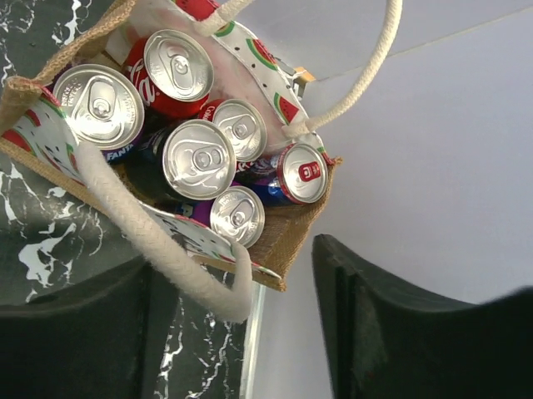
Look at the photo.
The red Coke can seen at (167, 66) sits 9 in from the camera.
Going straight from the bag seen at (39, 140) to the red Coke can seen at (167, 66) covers 4 in.
